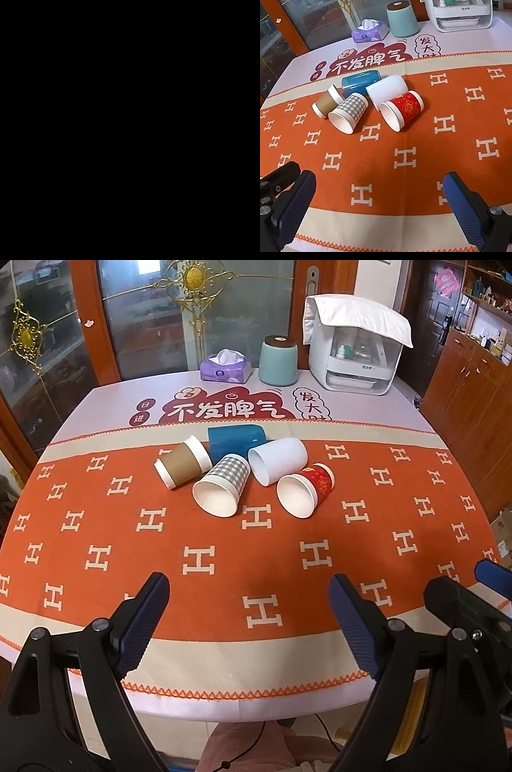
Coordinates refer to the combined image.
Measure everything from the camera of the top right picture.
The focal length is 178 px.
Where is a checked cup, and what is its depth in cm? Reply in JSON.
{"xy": [349, 112], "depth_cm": 41.0}
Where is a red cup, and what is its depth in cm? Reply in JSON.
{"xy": [402, 109], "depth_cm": 36.5}
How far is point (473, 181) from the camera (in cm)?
29.0
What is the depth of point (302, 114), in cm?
56.4
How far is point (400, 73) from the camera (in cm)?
51.9
